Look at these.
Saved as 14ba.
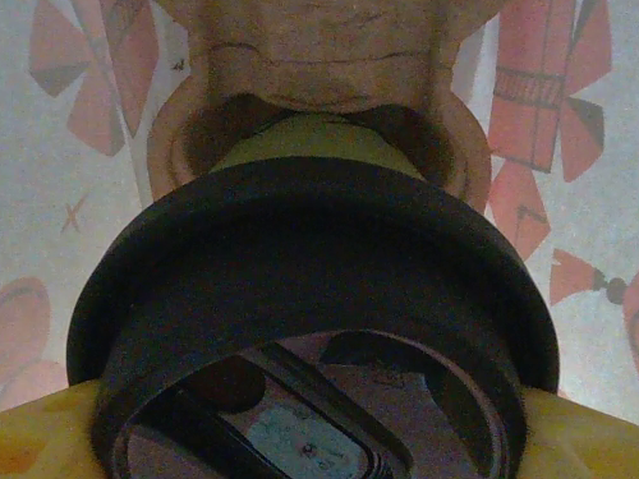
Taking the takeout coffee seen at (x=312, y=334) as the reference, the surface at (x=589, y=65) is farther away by 42 mm.
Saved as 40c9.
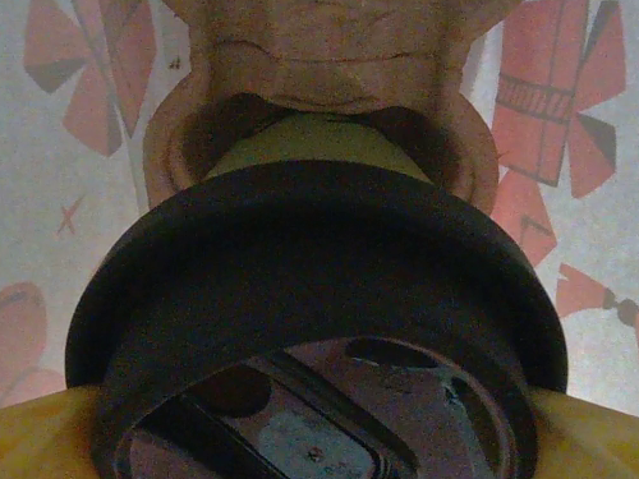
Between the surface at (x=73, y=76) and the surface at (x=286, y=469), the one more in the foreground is the surface at (x=286, y=469).
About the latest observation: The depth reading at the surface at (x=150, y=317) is 78 mm.
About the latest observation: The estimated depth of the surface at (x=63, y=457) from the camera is 73 mm.
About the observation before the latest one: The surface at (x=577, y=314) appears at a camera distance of 114 mm.
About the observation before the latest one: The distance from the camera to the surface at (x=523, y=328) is 83 mm.
